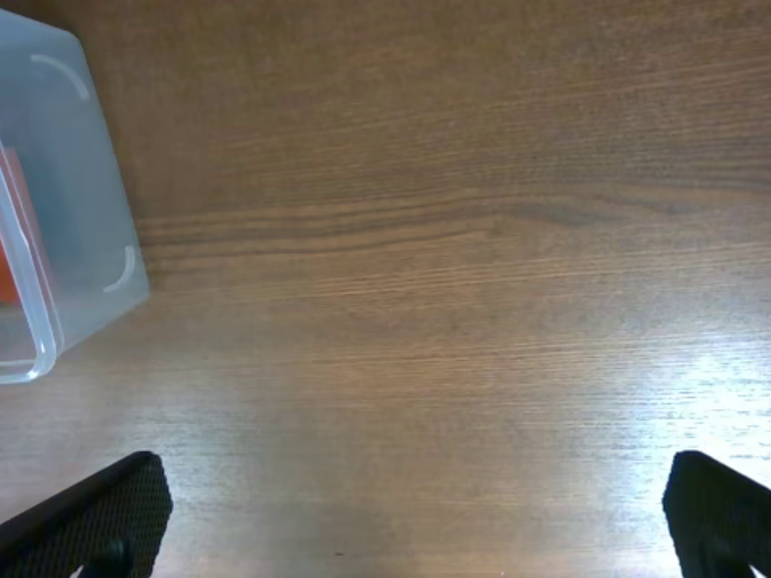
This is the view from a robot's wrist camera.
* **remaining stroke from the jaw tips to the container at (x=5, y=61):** 0.193m
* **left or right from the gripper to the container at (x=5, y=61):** left
